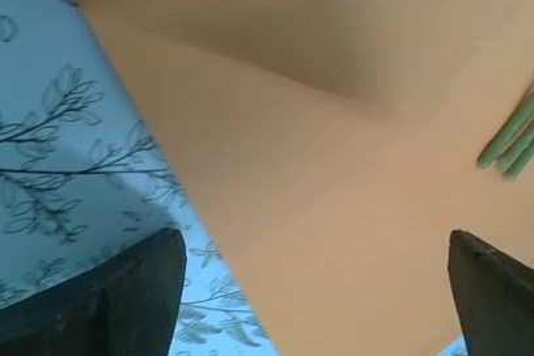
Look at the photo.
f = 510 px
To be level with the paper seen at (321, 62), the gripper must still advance 37 mm.
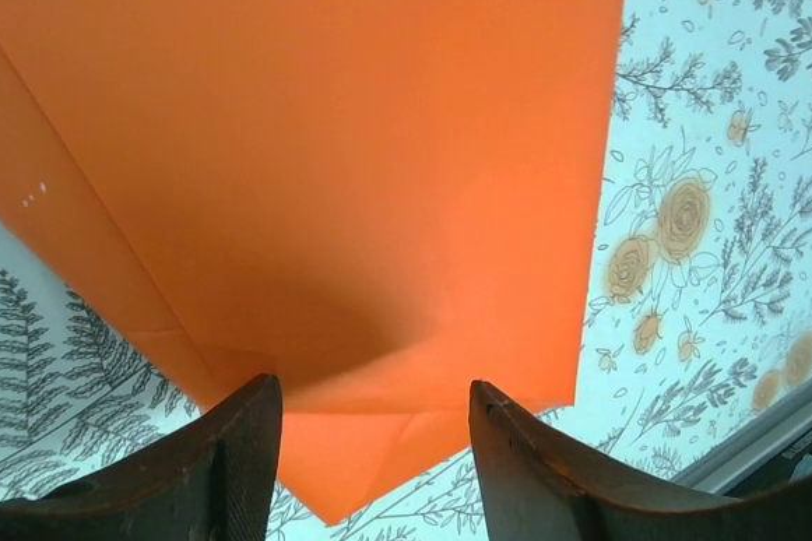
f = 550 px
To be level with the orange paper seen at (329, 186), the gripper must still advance 51 mm.
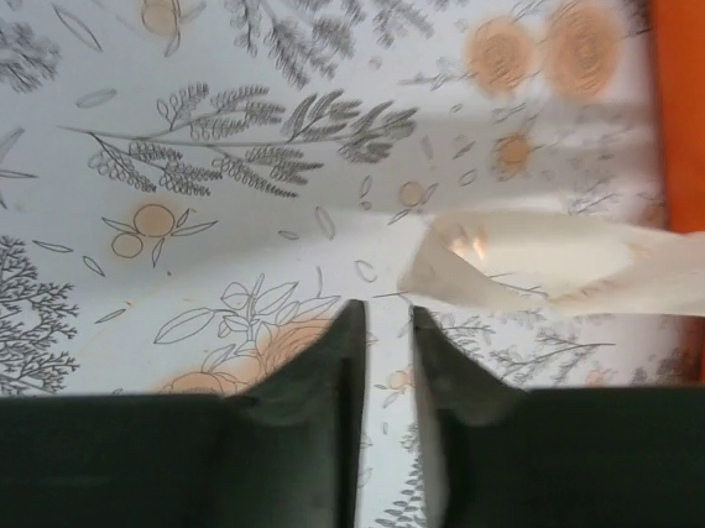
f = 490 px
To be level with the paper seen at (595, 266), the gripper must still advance 54 mm.
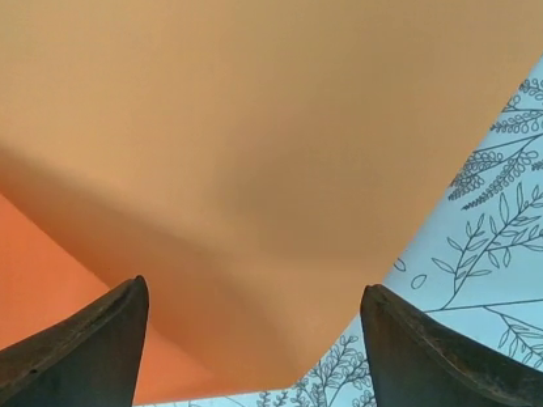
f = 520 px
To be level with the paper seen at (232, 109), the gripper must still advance 67 mm.
